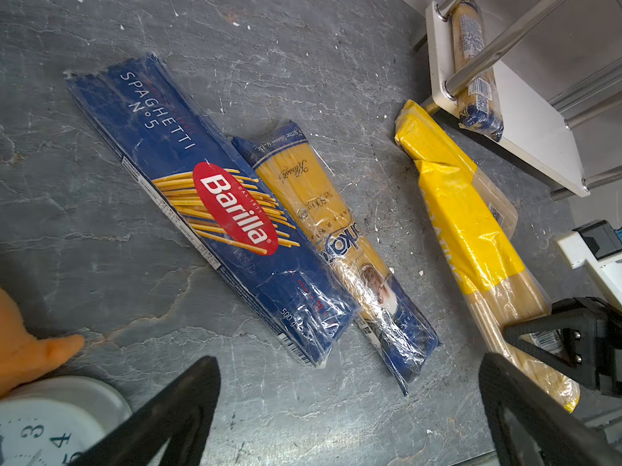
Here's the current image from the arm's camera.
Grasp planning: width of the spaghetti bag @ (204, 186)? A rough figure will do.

Around 7 cm.

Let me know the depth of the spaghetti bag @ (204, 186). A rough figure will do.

Around 20 cm.

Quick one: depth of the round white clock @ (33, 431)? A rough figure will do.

Around 13 cm.

